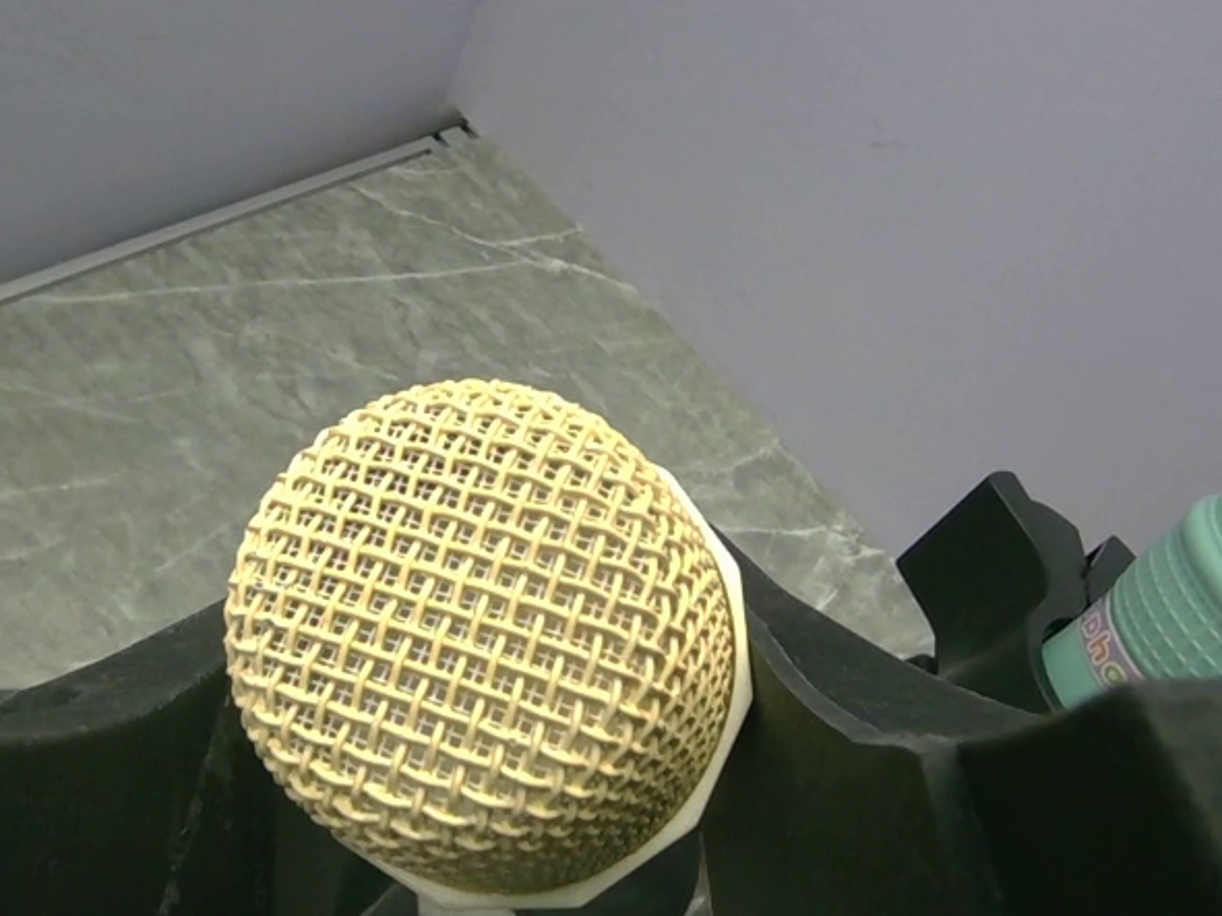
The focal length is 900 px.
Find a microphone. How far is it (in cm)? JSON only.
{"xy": [489, 637], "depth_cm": 7.5}
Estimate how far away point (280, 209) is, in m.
0.63
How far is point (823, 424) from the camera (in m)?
0.63
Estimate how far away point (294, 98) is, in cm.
62.2
